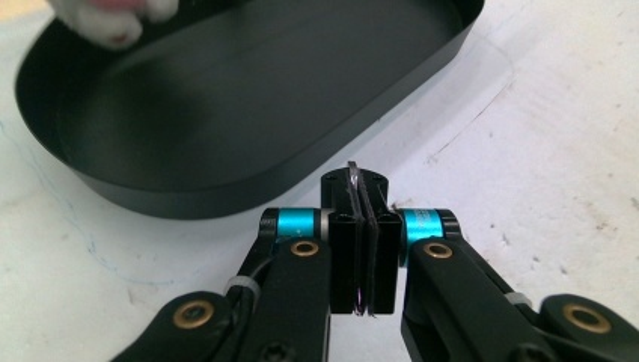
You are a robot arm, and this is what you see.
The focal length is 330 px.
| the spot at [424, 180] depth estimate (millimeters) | 179 |
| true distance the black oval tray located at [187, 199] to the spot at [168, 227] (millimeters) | 26 |
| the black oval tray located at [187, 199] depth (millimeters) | 133 |
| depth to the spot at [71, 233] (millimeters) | 143 |
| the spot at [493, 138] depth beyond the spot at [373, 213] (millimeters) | 114 |
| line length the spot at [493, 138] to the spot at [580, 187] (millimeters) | 56 |
